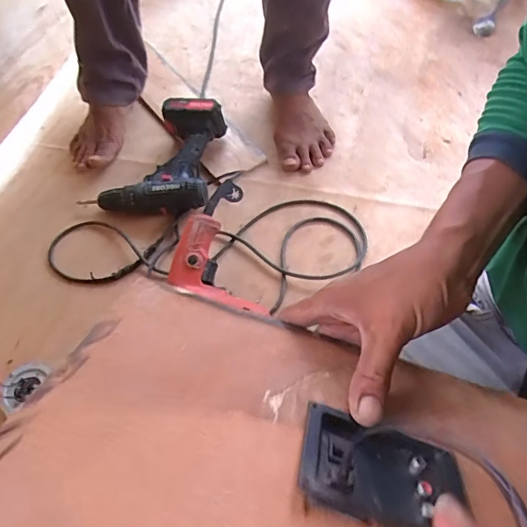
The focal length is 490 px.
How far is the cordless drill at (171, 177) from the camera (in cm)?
84.7
